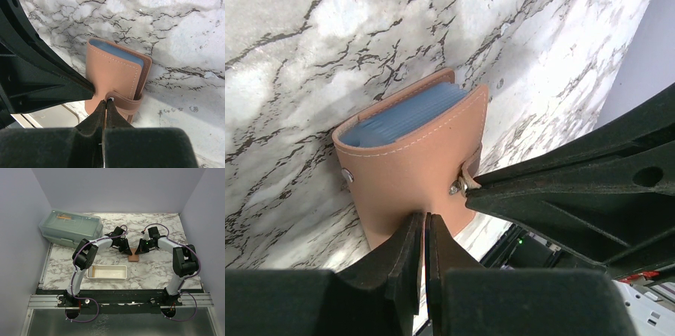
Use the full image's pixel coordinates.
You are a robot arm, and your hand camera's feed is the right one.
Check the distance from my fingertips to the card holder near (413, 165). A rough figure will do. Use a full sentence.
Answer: The separation between the fingertips and the card holder near (413, 165) measures 4cm.
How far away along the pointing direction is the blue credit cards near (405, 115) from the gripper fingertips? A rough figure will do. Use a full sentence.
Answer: Only counting the approach direction, the blue credit cards near (405, 115) is forward of the fingertip plane by 2cm.
